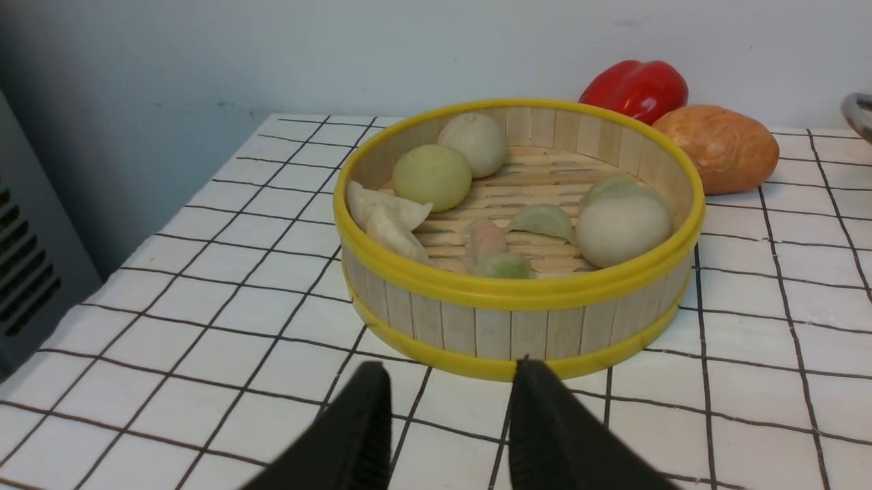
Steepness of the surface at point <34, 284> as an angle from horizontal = 89°
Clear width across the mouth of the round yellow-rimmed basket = 20.9 centimetres
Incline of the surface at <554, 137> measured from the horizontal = 88°
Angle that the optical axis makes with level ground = 37°
